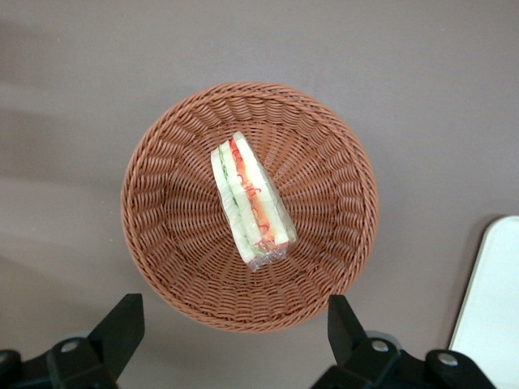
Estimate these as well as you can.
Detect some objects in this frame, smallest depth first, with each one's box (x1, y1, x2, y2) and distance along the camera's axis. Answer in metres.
- wrapped sandwich: [211, 132, 297, 271]; 0.288 m
- brown wicker basket: [122, 83, 378, 332]; 0.409 m
- white rectangular board: [450, 216, 519, 389]; 0.441 m

